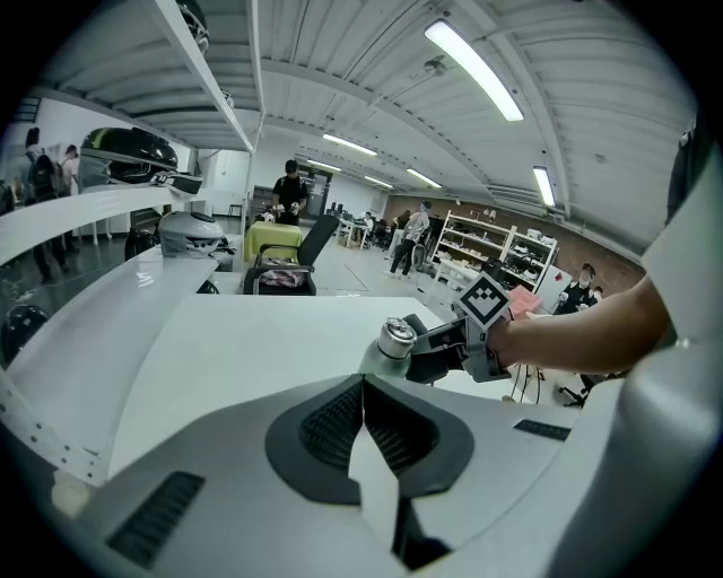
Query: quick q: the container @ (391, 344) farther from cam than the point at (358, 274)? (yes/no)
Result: No
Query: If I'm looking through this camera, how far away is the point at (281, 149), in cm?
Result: About 384.2 cm
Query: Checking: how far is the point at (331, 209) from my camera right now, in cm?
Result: About 507.9 cm
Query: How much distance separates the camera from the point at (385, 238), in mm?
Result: About 5249 mm
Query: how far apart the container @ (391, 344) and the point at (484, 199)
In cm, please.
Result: About 537.6 cm
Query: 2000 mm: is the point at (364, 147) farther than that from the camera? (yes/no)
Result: Yes
